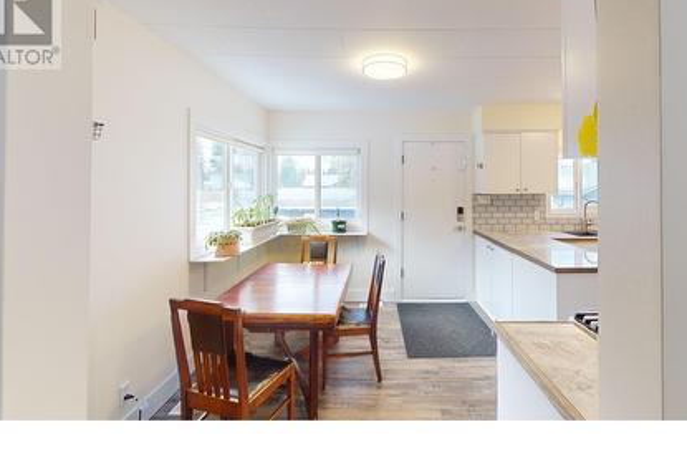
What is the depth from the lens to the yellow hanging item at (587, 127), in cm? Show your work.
Edges: (594, 103), (594, 157)
Real size parallel to the image plane ≈ 13.1 cm
Size in pixels = 157 − 103 = 54 px
Focal length ≈ 370 px
Distance from the camera = focal length × real size / size in pixels = 370 × 13.1 / 54 = 89.8 cm
